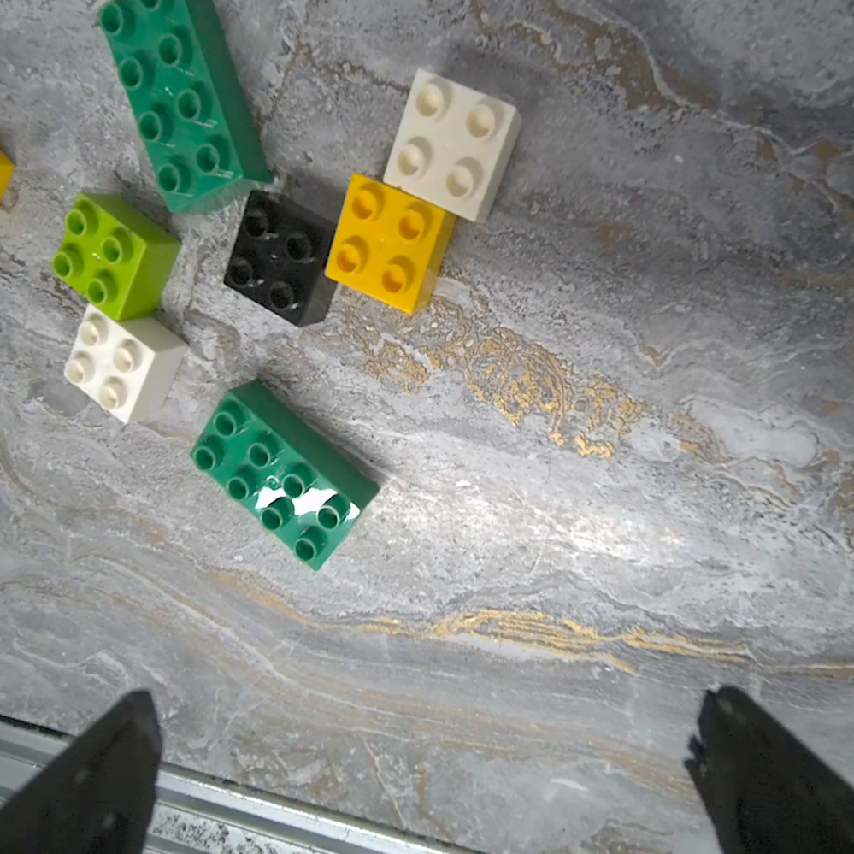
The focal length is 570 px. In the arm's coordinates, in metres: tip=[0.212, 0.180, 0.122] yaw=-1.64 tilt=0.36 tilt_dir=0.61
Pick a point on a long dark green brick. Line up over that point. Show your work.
Long dark green brick: at (180, 87)
Where the gripper would land: (516, 487)
Error right in the picture ≈ -0.112 m
Error up in the picture ≈ 0.125 m
Picture right, in the arm's axes = (cos(yaw), sin(yaw)) = (cos(-1.64), sin(-1.64)) = (-0.069, -0.998)
Picture up, in the arm's axes = (-sin(yaw), cos(yaw)) = (0.998, -0.069)
Move = error right · picture right + error up · picture up = -0.112 · (-0.069, -0.998) + 0.125 · (0.998, -0.069) = (0.132, 0.103) m
New position = tip + move = (0.212, 0.180) + (0.132, 0.103) = (0.344, 0.283) m
Distance to move = √(0.132² + 0.103²) = 0.167 m
Lined up before moving (within 0.02 m)? 0.167 ≥ 0.02, so no
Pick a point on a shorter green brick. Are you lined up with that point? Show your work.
Shorter green brick: at (281, 474)
Where the gripper would land: (516, 487)
Error right in the picture ≈ -0.082 m
Error up in the picture ≈ 0.003 m
Picture right, in the arm's axes = (cos(yaw), sin(yaw)) = (cos(-1.64), sin(-1.64)) = (-0.069, -0.998)
Picture up, in the arm's axes = (-sin(yaw), cos(yaw)) = (0.998, -0.069)
Move = error right · picture right + error up · picture up = -0.082 · (-0.069, -0.998) + 0.003 · (0.998, -0.069) = (0.009, 0.082) m
New position = tip + move = (0.212, 0.180) + (0.009, 0.082) = (0.221, 0.262) m
Distance to move = √(0.009² + 0.082²) = 0.082 m
Lined up (within 0.02 m)? 0.082 ≥ 0.02, so no
